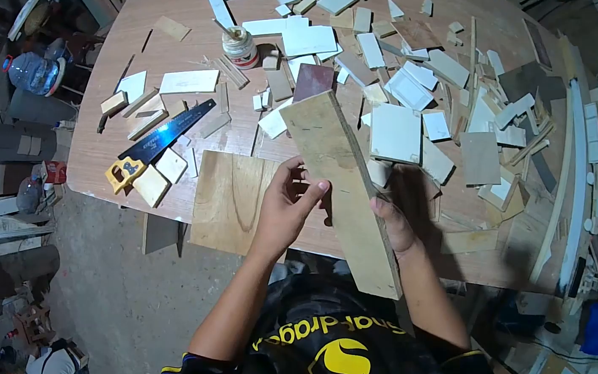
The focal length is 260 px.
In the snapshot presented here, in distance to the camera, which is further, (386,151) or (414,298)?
(386,151)

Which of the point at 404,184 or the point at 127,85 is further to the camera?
the point at 127,85

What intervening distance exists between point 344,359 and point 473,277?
649 mm

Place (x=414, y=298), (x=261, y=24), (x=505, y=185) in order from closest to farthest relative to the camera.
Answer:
1. (x=414, y=298)
2. (x=505, y=185)
3. (x=261, y=24)

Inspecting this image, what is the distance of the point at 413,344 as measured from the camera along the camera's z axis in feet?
0.904

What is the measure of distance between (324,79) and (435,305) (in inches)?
23.06

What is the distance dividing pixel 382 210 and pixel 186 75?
0.707m

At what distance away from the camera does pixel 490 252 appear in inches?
24.91

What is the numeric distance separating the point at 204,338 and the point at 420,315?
341mm

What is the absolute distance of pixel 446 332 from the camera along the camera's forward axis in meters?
0.322

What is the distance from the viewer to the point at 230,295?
333 mm

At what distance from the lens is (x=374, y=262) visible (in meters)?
0.374

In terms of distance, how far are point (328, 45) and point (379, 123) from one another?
272 millimetres

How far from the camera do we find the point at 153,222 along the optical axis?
3.803ft

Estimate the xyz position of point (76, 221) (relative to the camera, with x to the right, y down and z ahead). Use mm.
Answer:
(-1843, 220, 1558)

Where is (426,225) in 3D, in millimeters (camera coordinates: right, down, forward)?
(350, 98, 650)

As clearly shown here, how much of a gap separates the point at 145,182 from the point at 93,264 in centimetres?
155.2

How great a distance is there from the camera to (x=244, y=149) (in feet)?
2.269

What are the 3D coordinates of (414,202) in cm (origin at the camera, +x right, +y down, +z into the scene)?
(30.7, 3.6, 64.8)

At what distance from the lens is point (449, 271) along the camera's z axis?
2.170 feet

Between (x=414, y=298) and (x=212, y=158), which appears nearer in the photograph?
(x=414, y=298)

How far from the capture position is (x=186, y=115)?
0.698m

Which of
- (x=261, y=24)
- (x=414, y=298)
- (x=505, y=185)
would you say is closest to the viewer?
(x=414, y=298)
